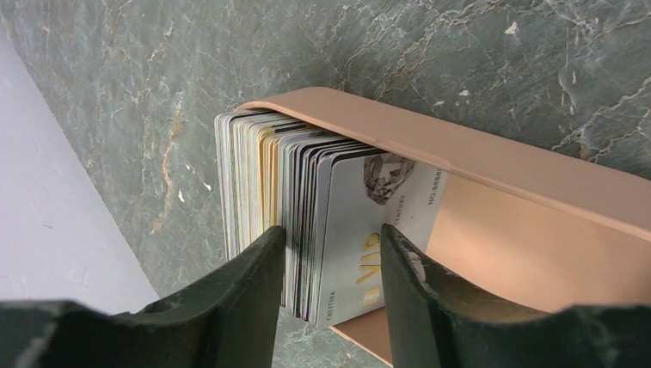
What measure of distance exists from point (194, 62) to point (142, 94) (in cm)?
8.2

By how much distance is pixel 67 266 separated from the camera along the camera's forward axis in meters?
0.467

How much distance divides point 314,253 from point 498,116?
0.084 m

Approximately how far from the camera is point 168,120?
280 mm

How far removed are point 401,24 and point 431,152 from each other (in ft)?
0.199

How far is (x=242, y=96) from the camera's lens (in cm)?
21.8

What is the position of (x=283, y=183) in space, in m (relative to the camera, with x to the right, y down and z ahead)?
(-0.015, 0.000, 0.134)

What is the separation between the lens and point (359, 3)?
0.151m

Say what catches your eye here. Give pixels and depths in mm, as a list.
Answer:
- credit cards (310,203): 130 mm
- salmon-pink tray (499,163): 110 mm

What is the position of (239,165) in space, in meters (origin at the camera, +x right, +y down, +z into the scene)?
(-0.034, -0.007, 0.147)

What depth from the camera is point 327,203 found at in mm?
128

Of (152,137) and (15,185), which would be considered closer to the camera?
(152,137)

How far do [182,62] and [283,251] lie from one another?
168 mm

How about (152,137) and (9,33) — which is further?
(9,33)

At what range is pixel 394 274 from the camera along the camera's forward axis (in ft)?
0.341

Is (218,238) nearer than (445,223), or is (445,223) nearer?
(445,223)

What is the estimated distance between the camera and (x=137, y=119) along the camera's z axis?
0.311m

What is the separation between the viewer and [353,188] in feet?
0.425
